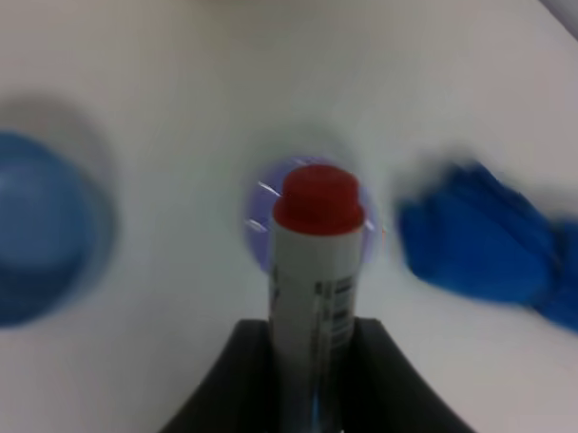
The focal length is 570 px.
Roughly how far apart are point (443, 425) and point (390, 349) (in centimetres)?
2.4

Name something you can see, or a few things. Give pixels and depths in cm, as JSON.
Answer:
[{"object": "purple round container", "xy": [260, 216], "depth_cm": 37.4}, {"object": "pen", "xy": [314, 266], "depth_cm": 8.9}]

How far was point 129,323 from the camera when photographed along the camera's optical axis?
0.37 meters

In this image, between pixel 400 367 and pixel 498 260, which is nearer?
pixel 400 367

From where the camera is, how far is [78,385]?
0.36m

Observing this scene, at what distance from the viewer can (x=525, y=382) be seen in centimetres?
36.1

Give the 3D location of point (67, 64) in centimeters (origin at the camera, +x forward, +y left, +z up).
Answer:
(39.0, 14.9, 10.3)

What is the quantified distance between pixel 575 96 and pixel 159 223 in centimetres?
28.6

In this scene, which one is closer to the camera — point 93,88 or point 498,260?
point 498,260

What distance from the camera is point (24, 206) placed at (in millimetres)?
365

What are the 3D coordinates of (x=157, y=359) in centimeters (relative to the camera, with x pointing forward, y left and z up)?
(36.4, 8.3, -9.1)

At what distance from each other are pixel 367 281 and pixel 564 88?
0.18m

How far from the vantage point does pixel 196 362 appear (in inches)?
14.31

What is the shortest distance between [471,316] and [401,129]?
12.9 centimetres

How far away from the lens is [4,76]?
15.27 inches

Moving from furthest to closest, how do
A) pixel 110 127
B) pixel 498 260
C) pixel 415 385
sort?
pixel 110 127
pixel 498 260
pixel 415 385

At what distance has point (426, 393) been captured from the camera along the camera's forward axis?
86mm

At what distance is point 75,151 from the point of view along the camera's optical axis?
15.00 inches
